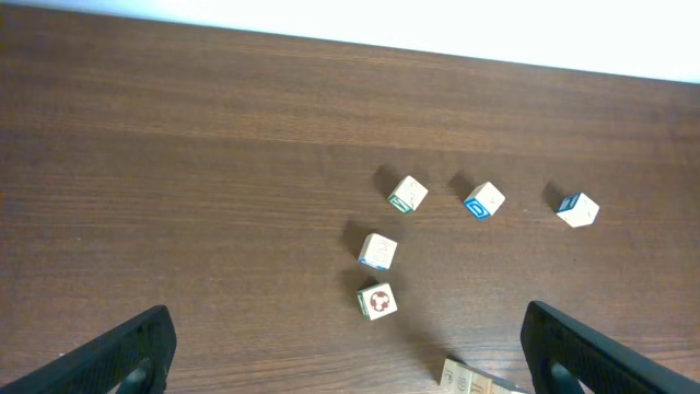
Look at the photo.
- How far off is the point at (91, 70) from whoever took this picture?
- ~40.2 cm
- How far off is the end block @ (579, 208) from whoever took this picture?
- ~45.2 cm
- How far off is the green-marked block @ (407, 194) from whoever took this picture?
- ~40.9 cm
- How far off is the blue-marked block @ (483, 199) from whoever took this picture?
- ~42.7 cm
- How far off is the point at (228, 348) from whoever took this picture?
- ~35.9 cm
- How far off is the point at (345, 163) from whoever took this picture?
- ~43.7 cm
